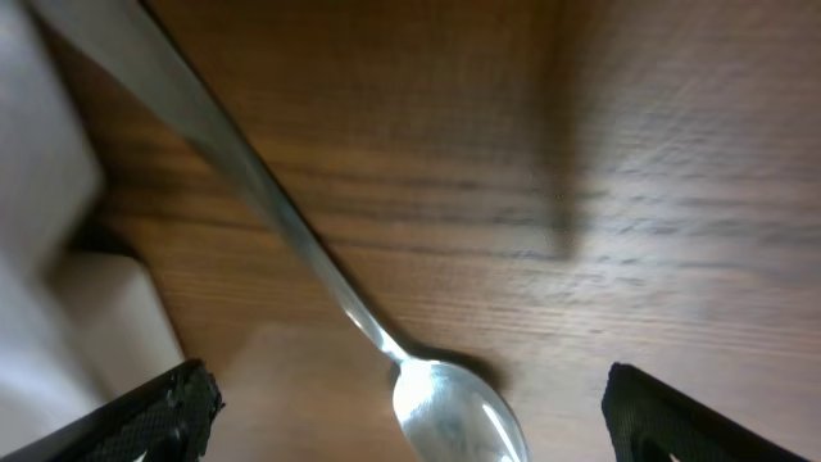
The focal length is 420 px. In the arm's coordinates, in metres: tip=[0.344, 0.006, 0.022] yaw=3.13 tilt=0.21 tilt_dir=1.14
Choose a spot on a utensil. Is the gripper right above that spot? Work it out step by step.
Utensil: at (457, 421)
Where the gripper would land: (416, 285)
Offset right in the picture ~ 0.016 m
Offset up in the picture ~ -0.059 m
Picture right, in the arm's axes = (cos(yaw), sin(yaw)) = (cos(3.13), sin(3.13)) = (-1.000, 0.012)
Picture up, in the arm's axes = (-sin(yaw), cos(yaw)) = (-0.012, -1.000)
Move = offset right * picture right + offset up * picture up = 0.016 * (-1.000, 0.012) + (-0.059) * (-0.012, -1.000) = (-0.015, 0.059) m
Target = tip + move = (0.344, 0.006) + (-0.015, 0.059) = (0.329, 0.065) m
Distance to move = sqrt((-0.015)**2 + 0.059**2) = 0.061 m
Lined up (within 0.02 m)? 0.061 >= 0.02, so no
